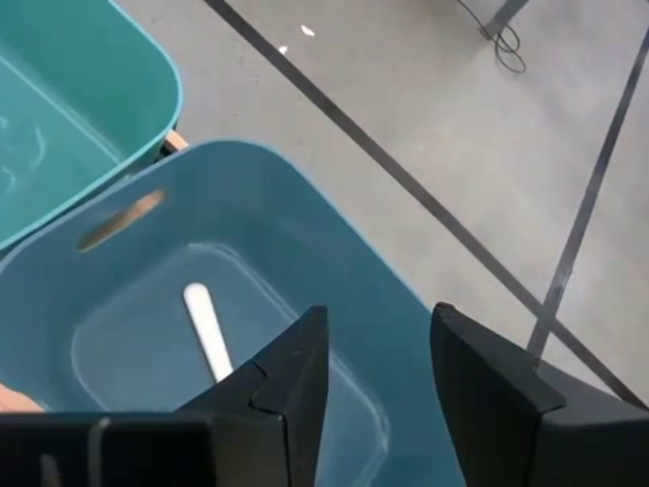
What planar move lines the claw up with the blue bin seen at (85, 336), no forward motion?
1. left 0.183 metres, down 0.104 metres
2. right 0.183 metres, up 0.104 metres
3. left 0.183 metres, up 0.104 metres
4. right 0.183 metres, down 0.104 metres
Answer: 1
What's the approach-axis offset to the blue bin seen at (85, 336) from the fingertips?
1. 0.158 metres
2. 0.075 metres
3. 0.035 metres
4. 0.017 metres
Answer: 1
